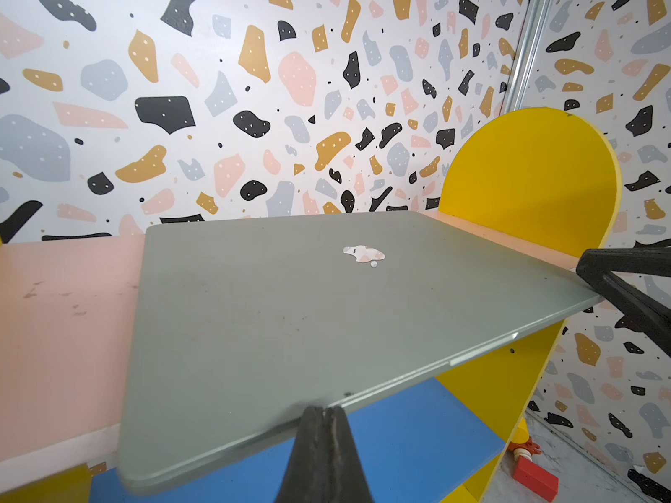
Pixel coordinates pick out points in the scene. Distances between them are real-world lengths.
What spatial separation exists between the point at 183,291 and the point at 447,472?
381 millimetres

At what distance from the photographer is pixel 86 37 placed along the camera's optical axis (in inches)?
10.26

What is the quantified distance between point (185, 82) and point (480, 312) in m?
0.356

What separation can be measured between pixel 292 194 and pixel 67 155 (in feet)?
0.804

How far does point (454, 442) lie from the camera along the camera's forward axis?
384 millimetres

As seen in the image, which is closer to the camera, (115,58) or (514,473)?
(115,58)

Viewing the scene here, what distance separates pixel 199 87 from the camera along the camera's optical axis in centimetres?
32.0

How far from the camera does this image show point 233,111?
1.114 feet

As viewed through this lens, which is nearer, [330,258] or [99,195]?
[330,258]

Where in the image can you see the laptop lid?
(278, 305)

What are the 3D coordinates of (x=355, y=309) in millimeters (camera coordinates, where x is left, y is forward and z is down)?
(-10, 148, 29)

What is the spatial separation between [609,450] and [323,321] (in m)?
0.780

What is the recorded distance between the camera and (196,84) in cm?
31.8

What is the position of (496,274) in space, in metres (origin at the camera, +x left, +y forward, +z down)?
(-0.118, 0.210, 0.017)

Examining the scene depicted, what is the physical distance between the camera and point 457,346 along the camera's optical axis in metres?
0.130

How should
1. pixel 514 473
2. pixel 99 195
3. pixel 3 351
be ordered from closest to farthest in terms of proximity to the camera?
pixel 3 351 < pixel 99 195 < pixel 514 473

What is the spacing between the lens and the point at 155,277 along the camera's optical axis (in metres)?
0.159

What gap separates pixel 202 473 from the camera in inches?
3.03
